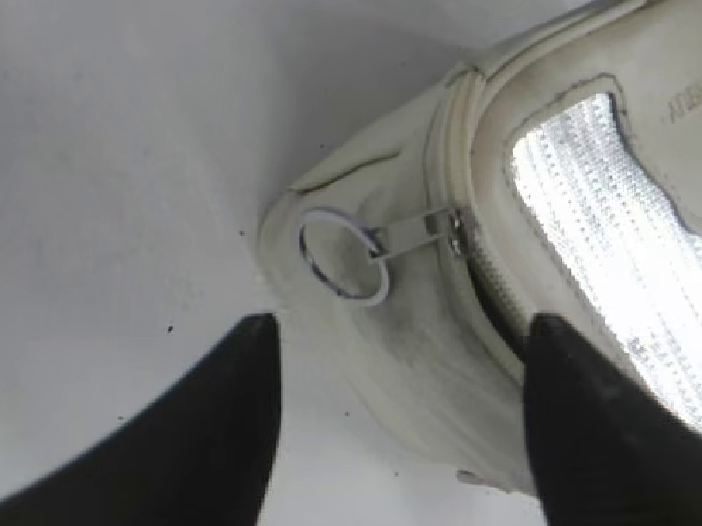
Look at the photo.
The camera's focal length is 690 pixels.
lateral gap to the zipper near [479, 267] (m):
0.017 to the right
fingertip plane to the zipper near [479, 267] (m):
0.034
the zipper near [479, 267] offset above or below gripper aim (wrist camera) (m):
0.004 up
